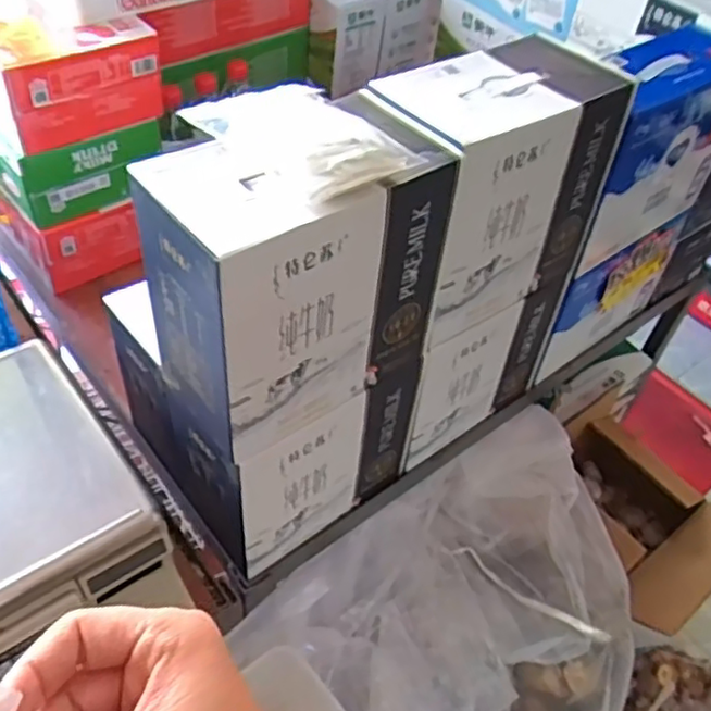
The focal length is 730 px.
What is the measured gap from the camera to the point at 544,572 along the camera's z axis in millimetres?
975

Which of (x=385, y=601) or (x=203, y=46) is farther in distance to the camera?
(x=203, y=46)

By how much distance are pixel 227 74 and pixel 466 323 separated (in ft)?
1.991

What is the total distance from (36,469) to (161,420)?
0.447 feet

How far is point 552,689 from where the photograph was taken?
938 millimetres

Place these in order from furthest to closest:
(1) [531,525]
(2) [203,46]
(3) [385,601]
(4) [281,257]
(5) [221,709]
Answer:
(2) [203,46]
(1) [531,525]
(3) [385,601]
(4) [281,257]
(5) [221,709]

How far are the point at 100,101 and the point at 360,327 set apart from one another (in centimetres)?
52.6

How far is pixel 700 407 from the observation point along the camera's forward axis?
6.414 feet

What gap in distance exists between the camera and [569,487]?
0.938 metres

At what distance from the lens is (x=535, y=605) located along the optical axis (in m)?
0.939

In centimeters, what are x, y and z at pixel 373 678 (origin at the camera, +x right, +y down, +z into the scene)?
(2.0, 36.5, 82.4)

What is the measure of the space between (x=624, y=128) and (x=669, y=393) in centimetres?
141.8

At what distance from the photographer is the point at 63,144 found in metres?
0.905

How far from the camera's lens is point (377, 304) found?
1.966ft

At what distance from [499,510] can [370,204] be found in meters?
0.602

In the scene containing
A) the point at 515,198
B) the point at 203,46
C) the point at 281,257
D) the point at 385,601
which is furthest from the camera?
the point at 203,46

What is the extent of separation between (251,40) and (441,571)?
2.716 ft

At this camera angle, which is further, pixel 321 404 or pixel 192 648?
pixel 321 404

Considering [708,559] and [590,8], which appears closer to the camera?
[590,8]

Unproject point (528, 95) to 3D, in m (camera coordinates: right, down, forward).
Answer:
(0.148, -0.223, 0.625)

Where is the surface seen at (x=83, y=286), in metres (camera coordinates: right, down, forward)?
(-0.378, -0.096, 1.012)

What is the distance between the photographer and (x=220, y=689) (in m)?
0.261

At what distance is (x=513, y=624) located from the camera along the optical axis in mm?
948
